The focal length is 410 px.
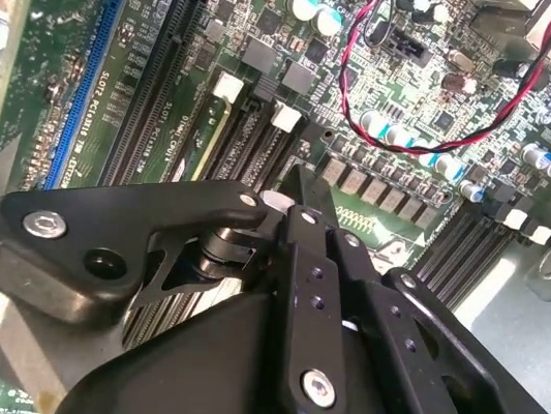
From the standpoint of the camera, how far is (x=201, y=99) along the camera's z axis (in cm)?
13.8

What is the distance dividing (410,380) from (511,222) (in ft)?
0.422

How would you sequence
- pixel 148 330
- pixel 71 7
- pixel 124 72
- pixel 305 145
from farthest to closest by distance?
1. pixel 148 330
2. pixel 305 145
3. pixel 124 72
4. pixel 71 7

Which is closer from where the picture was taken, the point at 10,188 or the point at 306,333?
the point at 306,333

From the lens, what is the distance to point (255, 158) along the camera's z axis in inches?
5.94

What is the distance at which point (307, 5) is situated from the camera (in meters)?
0.122

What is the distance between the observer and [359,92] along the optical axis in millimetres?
147

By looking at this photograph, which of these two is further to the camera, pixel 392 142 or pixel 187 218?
pixel 392 142

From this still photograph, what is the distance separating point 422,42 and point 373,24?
0.066ft

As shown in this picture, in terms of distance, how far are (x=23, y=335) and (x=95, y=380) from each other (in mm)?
17

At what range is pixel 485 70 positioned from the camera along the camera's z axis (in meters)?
0.152

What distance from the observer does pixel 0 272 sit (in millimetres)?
65

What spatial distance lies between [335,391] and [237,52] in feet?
0.352

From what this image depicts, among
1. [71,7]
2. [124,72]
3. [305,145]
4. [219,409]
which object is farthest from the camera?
[305,145]

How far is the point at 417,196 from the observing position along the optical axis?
17.3 centimetres

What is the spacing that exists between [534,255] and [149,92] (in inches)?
7.50

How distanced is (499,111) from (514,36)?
45 millimetres

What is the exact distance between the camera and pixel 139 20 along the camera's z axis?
12.3 cm

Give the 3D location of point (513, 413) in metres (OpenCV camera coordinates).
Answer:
(0.047, 0.041, 0.078)

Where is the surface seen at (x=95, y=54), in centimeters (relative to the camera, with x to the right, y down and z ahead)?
(-5.1, -4.3, 11.7)

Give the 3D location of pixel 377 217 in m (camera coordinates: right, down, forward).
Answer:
(0.045, 0.005, 0.176)

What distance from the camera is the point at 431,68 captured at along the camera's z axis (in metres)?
0.147

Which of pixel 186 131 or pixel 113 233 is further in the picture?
pixel 186 131
